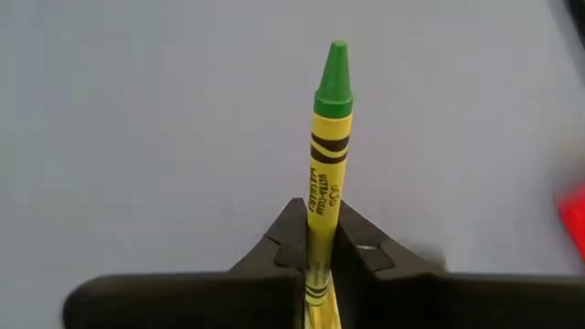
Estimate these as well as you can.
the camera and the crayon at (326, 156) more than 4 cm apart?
yes
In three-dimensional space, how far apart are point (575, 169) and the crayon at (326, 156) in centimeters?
37.5 cm
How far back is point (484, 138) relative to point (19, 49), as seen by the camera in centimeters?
7.6 cm
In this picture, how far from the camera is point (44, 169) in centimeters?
20.8 cm
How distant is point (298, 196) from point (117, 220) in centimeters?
13.7 cm
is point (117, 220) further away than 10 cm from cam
yes
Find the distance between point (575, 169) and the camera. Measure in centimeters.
30.8 cm
